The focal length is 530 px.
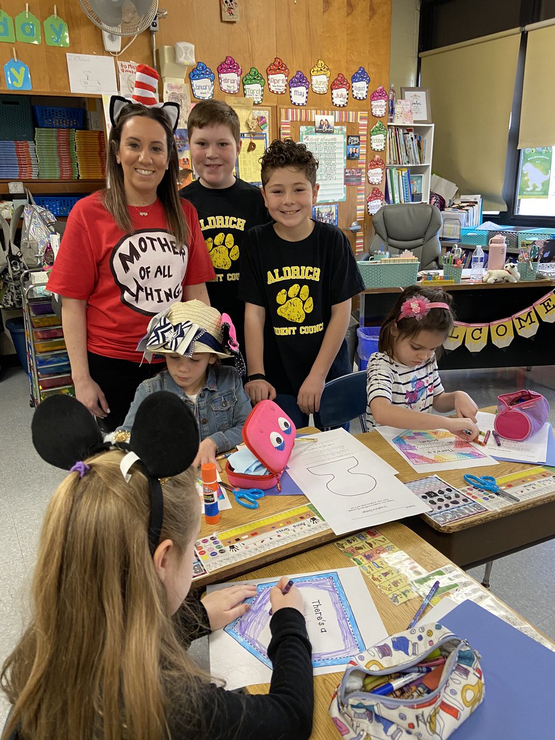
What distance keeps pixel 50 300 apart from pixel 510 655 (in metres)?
2.90

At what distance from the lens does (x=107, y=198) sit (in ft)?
5.27

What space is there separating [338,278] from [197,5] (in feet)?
9.99

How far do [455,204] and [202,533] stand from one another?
543cm

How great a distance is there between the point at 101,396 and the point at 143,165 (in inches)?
28.3

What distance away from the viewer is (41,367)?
10.3ft

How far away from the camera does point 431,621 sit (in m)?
0.88

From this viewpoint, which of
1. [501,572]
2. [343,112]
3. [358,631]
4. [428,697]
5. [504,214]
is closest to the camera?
[428,697]

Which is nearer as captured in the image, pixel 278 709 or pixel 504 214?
pixel 278 709

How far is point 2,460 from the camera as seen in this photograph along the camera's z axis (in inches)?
114

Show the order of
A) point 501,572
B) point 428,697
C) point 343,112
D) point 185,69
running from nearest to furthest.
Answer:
point 428,697 → point 501,572 → point 185,69 → point 343,112

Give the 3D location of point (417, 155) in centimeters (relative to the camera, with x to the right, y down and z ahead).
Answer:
(142, -218, 545)

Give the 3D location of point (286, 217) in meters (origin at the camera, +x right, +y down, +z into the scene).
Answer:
(0.03, -0.49, 1.71)

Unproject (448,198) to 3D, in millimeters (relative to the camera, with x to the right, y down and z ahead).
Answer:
(1900, -1907, 5961)

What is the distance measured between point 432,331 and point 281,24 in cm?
354

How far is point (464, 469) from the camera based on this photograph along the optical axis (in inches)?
53.4

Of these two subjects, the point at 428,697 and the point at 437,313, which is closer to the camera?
the point at 428,697

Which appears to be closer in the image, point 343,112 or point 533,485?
point 533,485

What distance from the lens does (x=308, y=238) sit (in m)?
1.79

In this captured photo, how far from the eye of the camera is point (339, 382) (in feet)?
6.02

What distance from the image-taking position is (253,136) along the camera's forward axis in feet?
13.8

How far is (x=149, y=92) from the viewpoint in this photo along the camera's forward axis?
1.68m

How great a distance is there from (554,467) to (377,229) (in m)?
3.42
